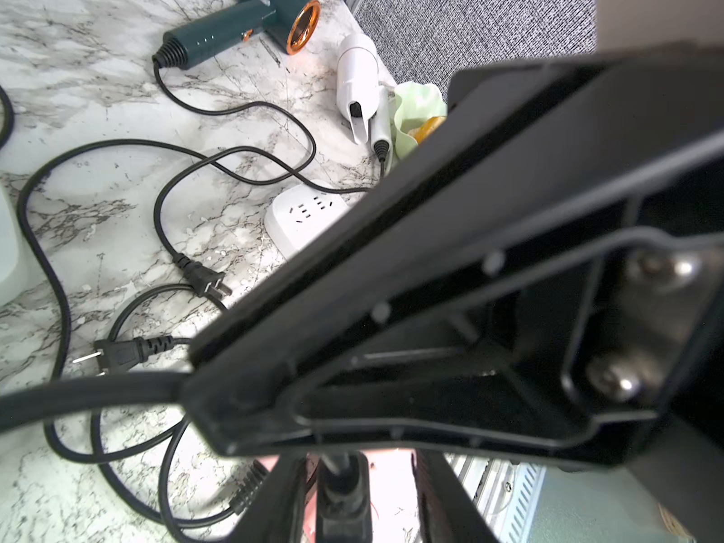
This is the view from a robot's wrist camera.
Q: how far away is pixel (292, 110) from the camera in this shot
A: 41.5 cm
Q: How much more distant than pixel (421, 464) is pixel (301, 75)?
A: 37.9 cm
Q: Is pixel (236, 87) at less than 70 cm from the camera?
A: Yes
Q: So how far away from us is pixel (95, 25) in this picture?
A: 29.5 cm
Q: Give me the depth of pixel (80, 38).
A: 28.1 cm
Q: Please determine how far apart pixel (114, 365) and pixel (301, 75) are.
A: 42.8 cm
